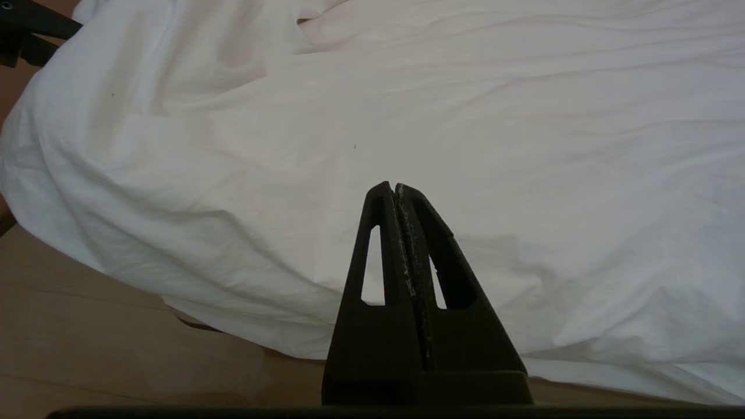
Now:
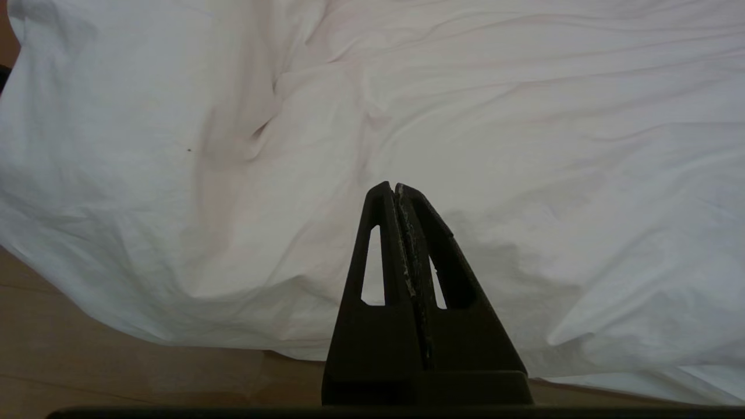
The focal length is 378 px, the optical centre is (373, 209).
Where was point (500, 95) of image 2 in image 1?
[497, 89]
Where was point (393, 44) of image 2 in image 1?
[389, 38]
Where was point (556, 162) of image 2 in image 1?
[554, 156]
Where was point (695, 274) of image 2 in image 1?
[696, 271]
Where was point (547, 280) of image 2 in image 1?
[545, 277]
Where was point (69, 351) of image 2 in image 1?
[68, 350]
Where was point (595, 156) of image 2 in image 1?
[594, 150]
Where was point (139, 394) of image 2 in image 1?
[137, 392]
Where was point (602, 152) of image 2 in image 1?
[601, 146]
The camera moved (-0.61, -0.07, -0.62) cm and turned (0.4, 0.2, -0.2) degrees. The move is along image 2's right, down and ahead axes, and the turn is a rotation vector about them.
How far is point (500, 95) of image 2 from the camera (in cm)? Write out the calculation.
Same point in image 1: (497, 89)
Lens distortion: small
Corrected for the turn = (497, 89) rotated by (-0.4, -0.2, 0.2) degrees = (496, 92)
Parallax in x = 496 − 500 = -4 px, too small to triangulate
Estimated depth ≈ 36.7 cm
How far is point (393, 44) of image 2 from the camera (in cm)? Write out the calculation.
Same point in image 1: (389, 38)
Lens distortion: small
Corrected for the turn = (389, 38) rotated by (-0.4, -0.2, 0.2) degrees = (388, 41)
Parallax in x = 388 − 393 = -5 px, too small to triangulate
Estimated depth ≈ 44.0 cm
